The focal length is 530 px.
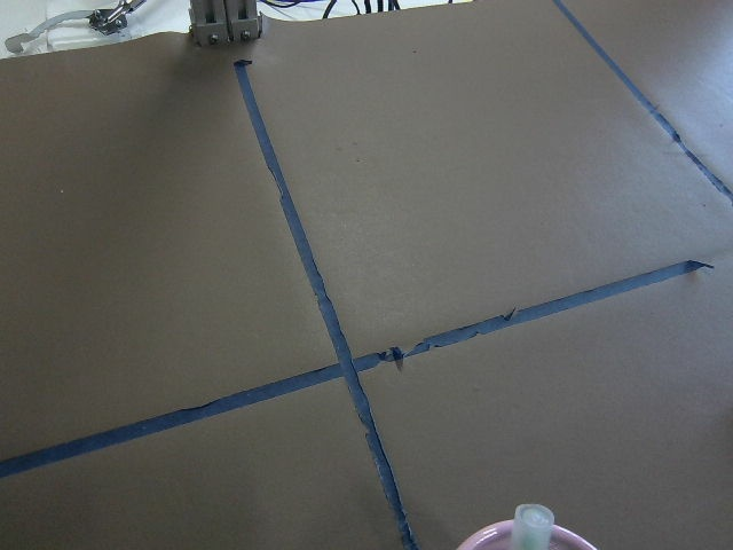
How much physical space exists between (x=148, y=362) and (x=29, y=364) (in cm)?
7.6

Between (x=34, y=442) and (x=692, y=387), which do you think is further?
(x=692, y=387)

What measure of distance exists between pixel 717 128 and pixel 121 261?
58.5cm

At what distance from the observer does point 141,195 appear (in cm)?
43.4

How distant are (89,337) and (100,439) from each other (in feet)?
0.240

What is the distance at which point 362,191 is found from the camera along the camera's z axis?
0.457 meters

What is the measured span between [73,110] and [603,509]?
527 mm

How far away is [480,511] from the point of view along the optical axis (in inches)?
12.79

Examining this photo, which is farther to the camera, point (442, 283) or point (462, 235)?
point (462, 235)

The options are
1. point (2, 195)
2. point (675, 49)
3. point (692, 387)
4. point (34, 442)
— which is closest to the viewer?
point (34, 442)

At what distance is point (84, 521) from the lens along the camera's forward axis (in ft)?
0.993

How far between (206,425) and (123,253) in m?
0.153

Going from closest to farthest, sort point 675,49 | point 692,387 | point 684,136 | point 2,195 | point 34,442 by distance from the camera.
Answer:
point 34,442 → point 692,387 → point 2,195 → point 684,136 → point 675,49

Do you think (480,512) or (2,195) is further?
(2,195)

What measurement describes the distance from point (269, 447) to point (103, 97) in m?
0.363

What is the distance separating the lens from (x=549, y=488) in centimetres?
33.6

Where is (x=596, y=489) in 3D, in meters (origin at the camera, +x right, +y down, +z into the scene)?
(0.146, 0.135, 0.338)

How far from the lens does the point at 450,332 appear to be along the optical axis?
390 mm

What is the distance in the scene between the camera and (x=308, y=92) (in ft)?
1.709

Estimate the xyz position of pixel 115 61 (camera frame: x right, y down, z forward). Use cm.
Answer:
(-24.6, -21.2, 52.0)

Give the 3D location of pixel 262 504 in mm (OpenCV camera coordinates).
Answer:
(-62, 135, 316)

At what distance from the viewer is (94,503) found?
1.012ft

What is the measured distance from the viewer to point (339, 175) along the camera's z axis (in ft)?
1.526
